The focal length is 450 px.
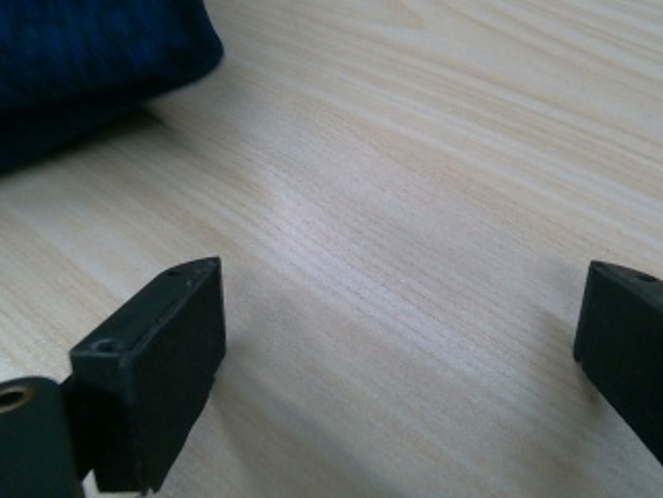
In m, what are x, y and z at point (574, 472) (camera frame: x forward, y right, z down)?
(0.090, 0.050, 0.046)

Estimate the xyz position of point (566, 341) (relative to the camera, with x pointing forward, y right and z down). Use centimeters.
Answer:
(10.3, 5.5, 2.2)

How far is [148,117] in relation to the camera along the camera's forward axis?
0.472 feet

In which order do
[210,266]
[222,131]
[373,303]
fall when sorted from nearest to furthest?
[210,266]
[373,303]
[222,131]

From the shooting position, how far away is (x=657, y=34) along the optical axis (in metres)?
0.15

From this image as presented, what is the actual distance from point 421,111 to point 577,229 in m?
0.06

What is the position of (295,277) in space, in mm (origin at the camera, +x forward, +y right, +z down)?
(115, -9, 7)

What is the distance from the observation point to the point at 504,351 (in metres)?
0.10

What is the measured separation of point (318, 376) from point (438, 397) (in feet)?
0.09

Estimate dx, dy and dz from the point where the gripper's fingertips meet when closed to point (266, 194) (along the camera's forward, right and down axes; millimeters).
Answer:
(15, -33, -22)

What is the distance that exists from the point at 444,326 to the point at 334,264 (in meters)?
0.03

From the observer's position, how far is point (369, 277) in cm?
11.3

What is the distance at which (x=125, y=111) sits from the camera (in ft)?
0.44

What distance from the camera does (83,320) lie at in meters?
0.11

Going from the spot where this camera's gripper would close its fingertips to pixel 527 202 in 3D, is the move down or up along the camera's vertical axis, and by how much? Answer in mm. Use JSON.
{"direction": "up", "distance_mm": 19}

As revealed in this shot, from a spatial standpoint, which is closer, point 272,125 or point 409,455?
point 409,455

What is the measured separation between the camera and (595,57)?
147mm

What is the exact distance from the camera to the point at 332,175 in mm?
129

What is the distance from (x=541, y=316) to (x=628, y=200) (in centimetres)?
4.5

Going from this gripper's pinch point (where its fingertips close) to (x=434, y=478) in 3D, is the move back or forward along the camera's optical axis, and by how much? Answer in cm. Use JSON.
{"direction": "back", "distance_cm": 2.0}

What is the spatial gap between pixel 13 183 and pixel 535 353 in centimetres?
14.9

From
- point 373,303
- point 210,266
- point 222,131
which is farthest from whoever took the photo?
point 222,131

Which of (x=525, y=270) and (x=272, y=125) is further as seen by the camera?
(x=272, y=125)

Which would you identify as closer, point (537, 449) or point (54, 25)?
point (537, 449)

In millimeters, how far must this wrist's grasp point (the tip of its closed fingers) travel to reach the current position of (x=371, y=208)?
21

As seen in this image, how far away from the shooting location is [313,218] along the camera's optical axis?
0.12 m

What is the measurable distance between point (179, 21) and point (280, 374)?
0.299 ft
